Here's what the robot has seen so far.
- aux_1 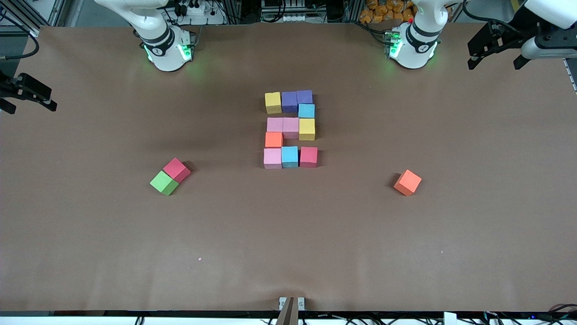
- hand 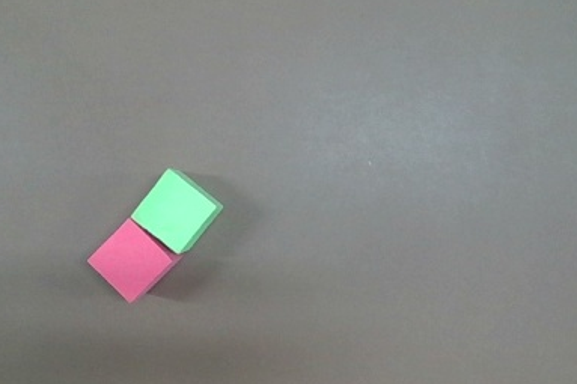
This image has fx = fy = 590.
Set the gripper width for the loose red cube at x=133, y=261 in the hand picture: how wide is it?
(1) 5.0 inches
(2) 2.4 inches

(2) 2.4 inches

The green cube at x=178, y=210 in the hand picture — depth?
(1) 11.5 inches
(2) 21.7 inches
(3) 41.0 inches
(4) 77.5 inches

(2) 21.7 inches

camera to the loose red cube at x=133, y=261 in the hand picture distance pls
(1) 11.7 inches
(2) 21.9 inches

(2) 21.9 inches

